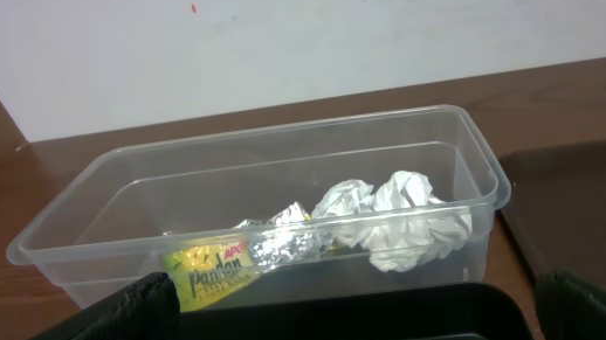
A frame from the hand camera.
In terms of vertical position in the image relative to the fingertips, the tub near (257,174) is further up.
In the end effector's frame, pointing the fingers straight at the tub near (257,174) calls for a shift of 8.7 cm left and 9.5 cm down.
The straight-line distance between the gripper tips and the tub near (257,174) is 26.7 cm.
